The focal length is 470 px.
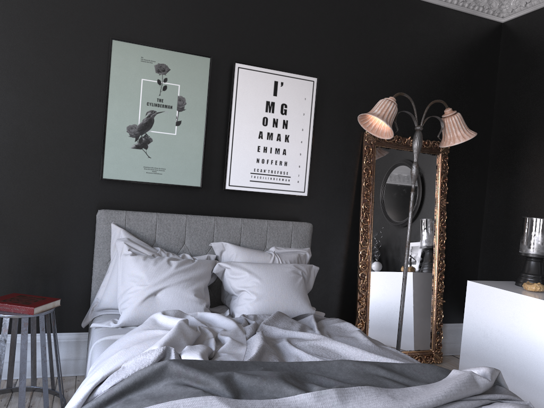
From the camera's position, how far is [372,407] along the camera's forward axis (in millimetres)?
1850

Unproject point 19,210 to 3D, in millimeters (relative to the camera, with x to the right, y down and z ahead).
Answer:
(-1852, -24, 3453)

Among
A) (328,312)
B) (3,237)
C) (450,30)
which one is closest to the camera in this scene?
(3,237)

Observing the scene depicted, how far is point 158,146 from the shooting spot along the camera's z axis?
373 cm

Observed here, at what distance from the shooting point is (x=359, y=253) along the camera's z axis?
4354mm

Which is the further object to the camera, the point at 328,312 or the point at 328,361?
the point at 328,312

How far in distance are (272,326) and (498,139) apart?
3471 millimetres

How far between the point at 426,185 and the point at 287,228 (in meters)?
1.58

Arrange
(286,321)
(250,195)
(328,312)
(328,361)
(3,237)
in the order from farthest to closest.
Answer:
(328,312)
(250,195)
(3,237)
(286,321)
(328,361)

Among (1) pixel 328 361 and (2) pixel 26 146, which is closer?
(1) pixel 328 361

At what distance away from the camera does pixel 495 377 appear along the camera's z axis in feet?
7.20

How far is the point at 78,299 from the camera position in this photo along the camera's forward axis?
3.63 metres

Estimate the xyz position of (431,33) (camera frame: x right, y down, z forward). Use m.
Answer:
(1.57, -1.78, 4.64)

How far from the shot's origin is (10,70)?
338 cm

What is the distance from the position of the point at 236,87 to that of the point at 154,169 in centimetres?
96

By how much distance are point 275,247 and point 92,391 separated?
2150 millimetres

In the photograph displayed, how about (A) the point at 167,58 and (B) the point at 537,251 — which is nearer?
(A) the point at 167,58

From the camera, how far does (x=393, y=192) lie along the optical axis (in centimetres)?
452

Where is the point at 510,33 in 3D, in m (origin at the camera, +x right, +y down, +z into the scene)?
(2.46, -1.86, 4.86)

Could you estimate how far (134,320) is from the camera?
3.01 meters

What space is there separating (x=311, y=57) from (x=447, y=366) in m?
3.20

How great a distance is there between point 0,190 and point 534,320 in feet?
13.5

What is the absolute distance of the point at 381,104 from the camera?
366cm
